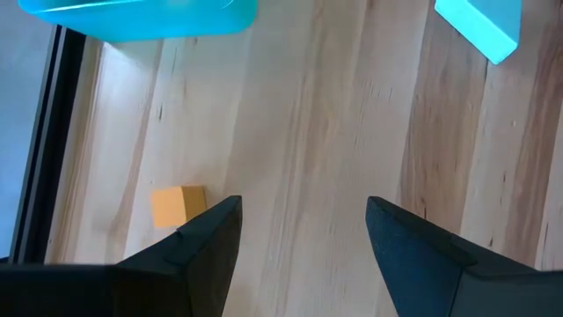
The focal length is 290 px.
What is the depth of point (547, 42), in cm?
18.4
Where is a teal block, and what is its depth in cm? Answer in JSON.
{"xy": [486, 18], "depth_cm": 17.1}
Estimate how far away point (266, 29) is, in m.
0.24
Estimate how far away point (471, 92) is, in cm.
19.5
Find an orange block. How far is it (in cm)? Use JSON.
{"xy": [179, 203], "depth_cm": 21.6}
